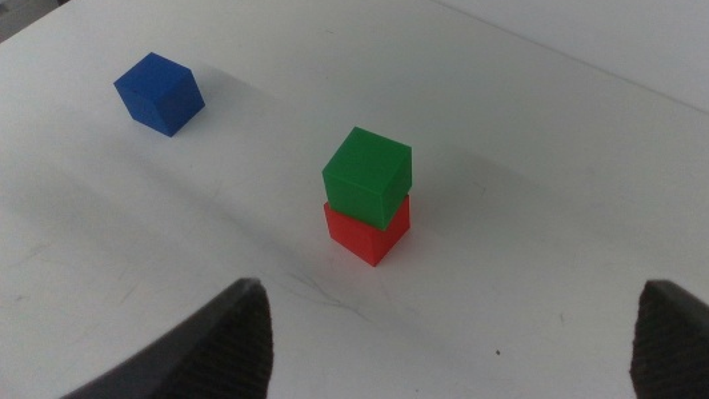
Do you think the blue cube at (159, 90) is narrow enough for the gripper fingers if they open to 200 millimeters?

yes

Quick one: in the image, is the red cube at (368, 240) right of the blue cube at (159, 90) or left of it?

right

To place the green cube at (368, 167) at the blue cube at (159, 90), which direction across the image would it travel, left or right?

left

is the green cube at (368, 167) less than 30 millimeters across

no

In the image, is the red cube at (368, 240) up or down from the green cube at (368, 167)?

down

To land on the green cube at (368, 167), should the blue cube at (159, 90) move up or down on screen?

down

